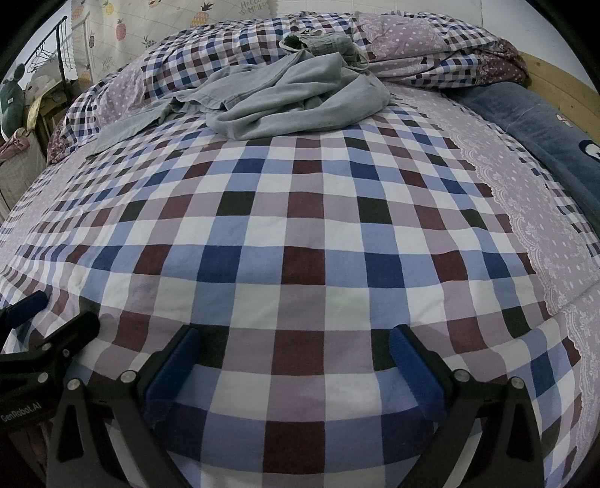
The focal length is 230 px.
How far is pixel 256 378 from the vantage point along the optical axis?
9.1 centimetres

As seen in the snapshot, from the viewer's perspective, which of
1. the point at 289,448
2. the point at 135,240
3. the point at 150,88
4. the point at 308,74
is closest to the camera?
the point at 289,448

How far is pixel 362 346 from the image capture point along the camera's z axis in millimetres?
101

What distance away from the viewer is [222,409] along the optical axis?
8.4 centimetres

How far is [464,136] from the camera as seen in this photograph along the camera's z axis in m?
0.253

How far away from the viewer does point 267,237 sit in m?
0.137

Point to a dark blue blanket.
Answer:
(532,123)

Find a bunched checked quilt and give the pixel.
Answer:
(431,53)

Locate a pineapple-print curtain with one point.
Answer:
(157, 22)

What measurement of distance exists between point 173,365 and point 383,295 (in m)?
0.107

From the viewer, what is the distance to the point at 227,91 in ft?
0.985

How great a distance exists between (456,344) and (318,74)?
1.141 feet

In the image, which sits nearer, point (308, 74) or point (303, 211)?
point (303, 211)

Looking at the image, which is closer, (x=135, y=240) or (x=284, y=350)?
(x=284, y=350)

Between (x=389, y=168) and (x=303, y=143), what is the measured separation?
0.285ft

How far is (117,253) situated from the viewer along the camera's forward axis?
133mm

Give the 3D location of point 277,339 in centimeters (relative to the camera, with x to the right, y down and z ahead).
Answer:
(-0.9, 3.7, 10.4)

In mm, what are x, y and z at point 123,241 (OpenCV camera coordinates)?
(-131, -15, 139)

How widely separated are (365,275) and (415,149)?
0.186 m

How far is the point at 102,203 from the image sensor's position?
0.599ft
